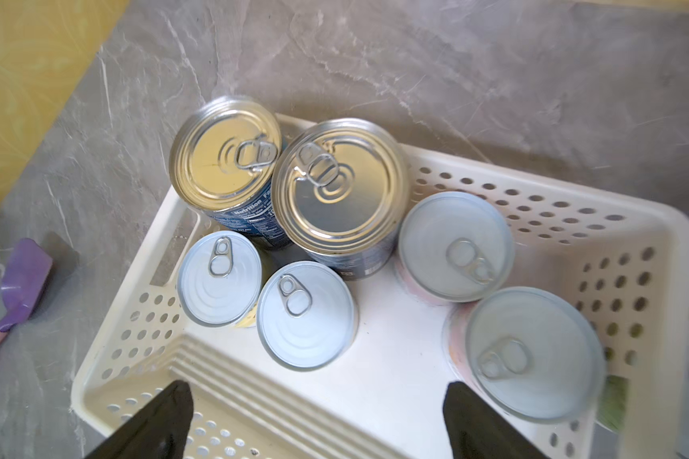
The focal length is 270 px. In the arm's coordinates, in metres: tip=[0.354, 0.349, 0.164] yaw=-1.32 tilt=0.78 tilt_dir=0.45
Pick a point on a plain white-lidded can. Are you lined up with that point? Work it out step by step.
Plain white-lidded can: pixel (306, 309)
Going straight down, the gripper lands at: (348, 356)
Gap right in the picture ≈ -0.026 m
Gap up in the picture ≈ 0.036 m
Picture right, in the arm's axes = (cos(yaw), sin(yaw)) = (cos(-1.32), sin(-1.32)) = (0.248, -0.969)
Picture up, in the arm's axes = (-sin(yaw), cos(yaw)) = (0.969, 0.248)
Move = gap right × picture right + gap up × picture up = -0.026 × (0.248, -0.969) + 0.036 × (0.969, 0.248) = (0.028, 0.034) m
Goal = tip + move = (0.354, 0.349) + (0.028, 0.034) = (0.382, 0.383) m
Distance to move = √(0.028² + 0.034²) = 0.044 m
Lined up (within 0.02 m)? 0.044 ≥ 0.02, so no
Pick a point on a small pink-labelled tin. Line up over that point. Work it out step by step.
Small pink-labelled tin: pixel (455, 255)
Going straight down, the gripper lands at: (348, 356)
Gap right in the picture ≈ 0.082 m
Gap up in the picture ≈ 0.069 m
Picture right, in the arm's axes = (cos(yaw), sin(yaw)) = (cos(-1.32), sin(-1.32)) = (0.248, -0.969)
Picture up, in the arm's axes = (-sin(yaw), cos(yaw)) = (0.969, 0.248)
Move = gap right × picture right + gap up × picture up = 0.082 × (0.248, -0.969) + 0.069 × (0.969, 0.248) = (0.087, -0.062) m
Goal = tip + move = (0.354, 0.349) + (0.087, -0.062) = (0.441, 0.287) m
Distance to move = √(0.087² + (-0.062)²) = 0.107 m
Already lined up (within 0.02 m)? 0.107 ≥ 0.02, so no
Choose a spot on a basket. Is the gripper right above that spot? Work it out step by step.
Basket: pixel (335, 421)
Going straight down, the gripper lands at: (348, 356)
Gap right in the picture ≈ -0.013 m
Gap up in the picture ≈ -0.048 m
Picture right, in the arm's axes = (cos(yaw), sin(yaw)) = (cos(-1.32), sin(-1.32)) = (0.248, -0.969)
Picture up, in the arm's axes = (-sin(yaw), cos(yaw)) = (0.969, 0.248)
Move = gap right × picture right + gap up × picture up = -0.013 × (0.248, -0.969) + (-0.048) × (0.969, 0.248) = (-0.050, 0.001) m
Goal = tip + move = (0.354, 0.349) + (-0.050, 0.001) = (0.304, 0.350) m
Distance to move = √((-0.050)² + 0.001²) = 0.050 m
Lined up (within 0.02 m)? 0.050 ≥ 0.02, so no
